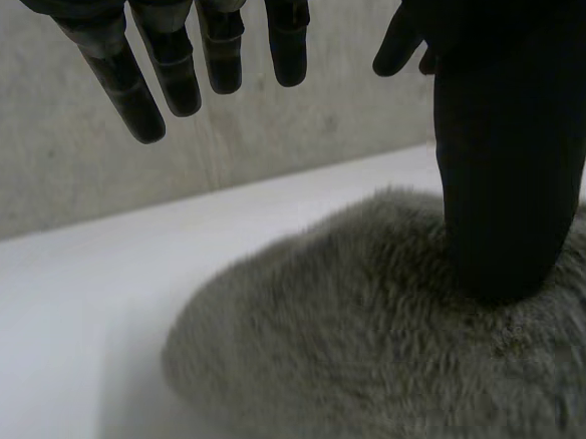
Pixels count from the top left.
what depth is the surface at (44,162) at
Give it in centimetres. Roughly is fine. Write numbers in words. fifty-two centimetres
Given the surface at (28,15) and the surface at (90,429), return the one closer to the camera. the surface at (90,429)
the camera and the surface at (89,348) less than 40 centimetres apart? yes
How far from the camera would you say the surface at (41,280) is? Give it in centimetres. Roughly is fine. Write numbers in words. thirty-nine centimetres
